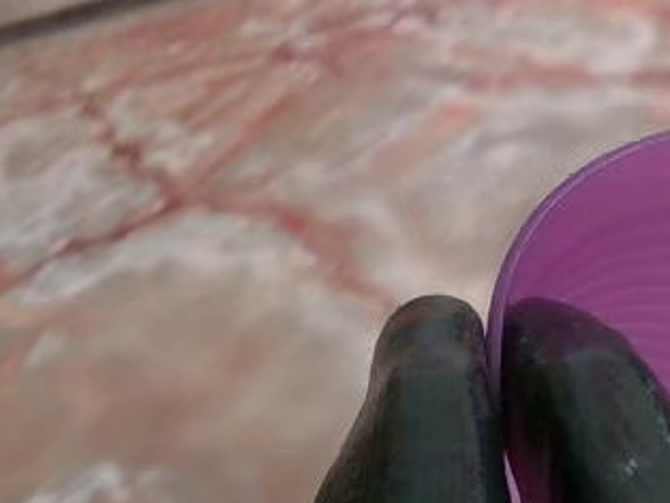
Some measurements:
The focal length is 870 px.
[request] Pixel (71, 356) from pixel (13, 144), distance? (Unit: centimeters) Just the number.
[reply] 28.0
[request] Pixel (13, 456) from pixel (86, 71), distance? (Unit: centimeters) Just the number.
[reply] 44.0
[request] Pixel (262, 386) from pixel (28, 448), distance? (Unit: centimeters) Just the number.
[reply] 9.6
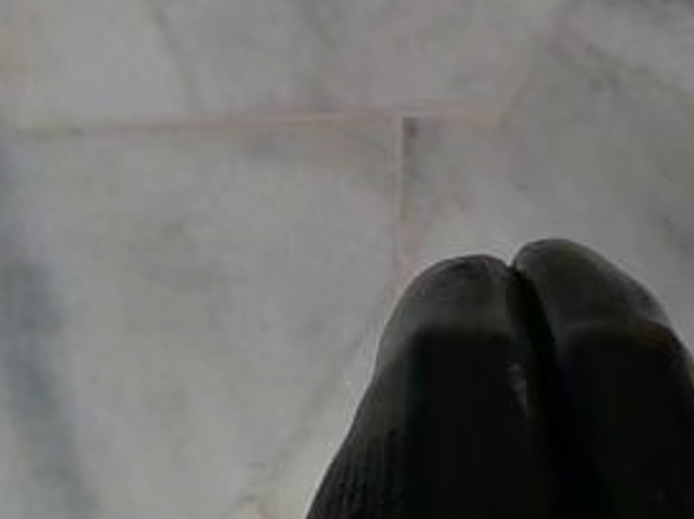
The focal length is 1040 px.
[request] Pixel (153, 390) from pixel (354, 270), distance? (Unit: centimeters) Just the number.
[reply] 16.2
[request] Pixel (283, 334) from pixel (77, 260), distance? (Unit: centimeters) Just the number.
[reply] 15.9
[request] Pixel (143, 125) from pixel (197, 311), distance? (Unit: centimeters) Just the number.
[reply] 13.9
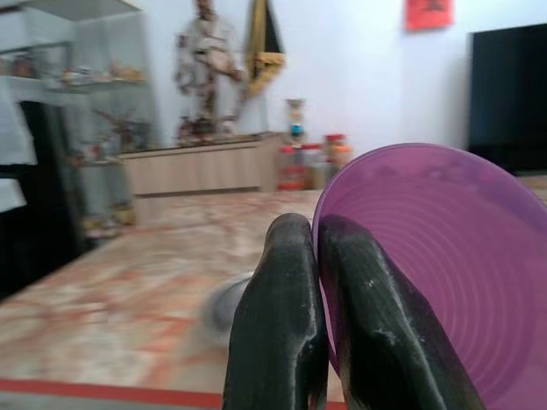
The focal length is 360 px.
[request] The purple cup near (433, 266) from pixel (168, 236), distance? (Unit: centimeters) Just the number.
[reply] 76.2
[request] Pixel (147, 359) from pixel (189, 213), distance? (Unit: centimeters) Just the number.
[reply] 64.8
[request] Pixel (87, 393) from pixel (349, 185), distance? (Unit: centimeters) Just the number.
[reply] 37.6
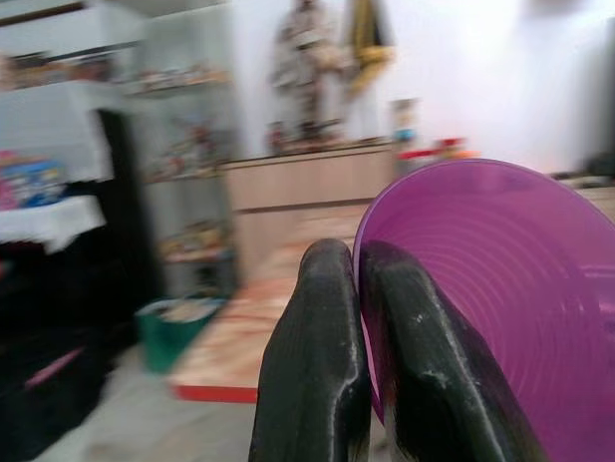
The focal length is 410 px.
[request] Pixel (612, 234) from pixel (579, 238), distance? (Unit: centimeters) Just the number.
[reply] 0.9
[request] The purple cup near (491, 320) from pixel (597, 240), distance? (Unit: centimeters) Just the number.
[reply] 4.3
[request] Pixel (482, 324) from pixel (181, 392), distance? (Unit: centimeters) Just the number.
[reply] 40.0
